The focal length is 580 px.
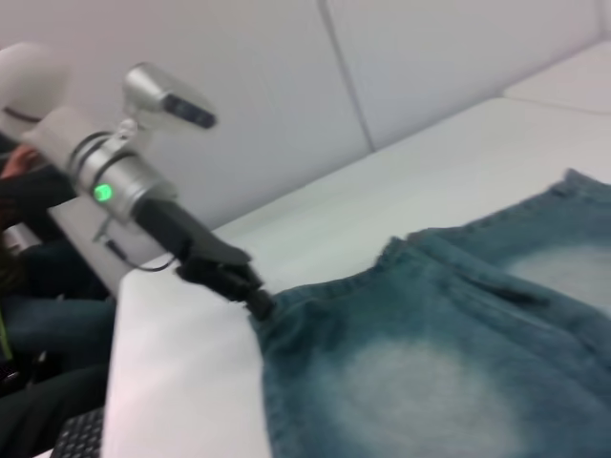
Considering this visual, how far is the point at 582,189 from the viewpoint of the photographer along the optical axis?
1.706ft

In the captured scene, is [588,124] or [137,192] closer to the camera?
[137,192]

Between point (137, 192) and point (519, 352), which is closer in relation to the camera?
point (519, 352)

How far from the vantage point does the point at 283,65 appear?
782 millimetres

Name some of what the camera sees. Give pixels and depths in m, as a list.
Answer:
- seated person [59,326]: 1.610 m

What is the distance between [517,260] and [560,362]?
0.421 ft

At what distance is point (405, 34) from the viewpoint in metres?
0.810

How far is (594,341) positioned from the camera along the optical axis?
35.0 cm

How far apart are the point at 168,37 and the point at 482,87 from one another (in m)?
0.459

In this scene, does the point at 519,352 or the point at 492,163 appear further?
the point at 492,163

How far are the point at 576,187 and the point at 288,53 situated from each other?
0.419 m

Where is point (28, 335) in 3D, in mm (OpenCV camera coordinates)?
(-777, 288, 1600)

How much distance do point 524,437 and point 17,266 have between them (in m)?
1.749

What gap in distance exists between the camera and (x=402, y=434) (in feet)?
1.156

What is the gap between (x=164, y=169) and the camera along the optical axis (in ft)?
2.601

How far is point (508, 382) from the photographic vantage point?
353 millimetres

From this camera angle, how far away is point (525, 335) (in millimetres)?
377

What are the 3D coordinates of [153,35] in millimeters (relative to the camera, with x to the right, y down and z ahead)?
(-197, -242, 725)
